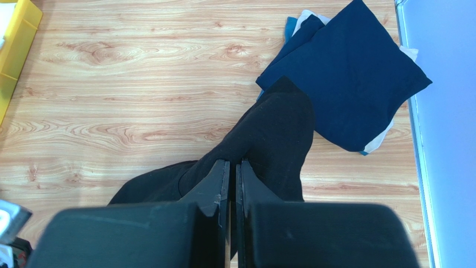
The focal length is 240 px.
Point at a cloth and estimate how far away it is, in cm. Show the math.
Position in the image: (352, 71)
Edge pixels: (297, 30), (390, 121)
Span in the image = sqrt((390 - 297)^2 + (121 - 30)^2) = 130 px
True span: about 22.8 cm
Distance = focal length * true span / span in the image = 240 * 22.8 / 130 = 42.1 cm
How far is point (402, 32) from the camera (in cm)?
54.9
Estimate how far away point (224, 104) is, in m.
0.505
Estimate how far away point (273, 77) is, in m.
0.430
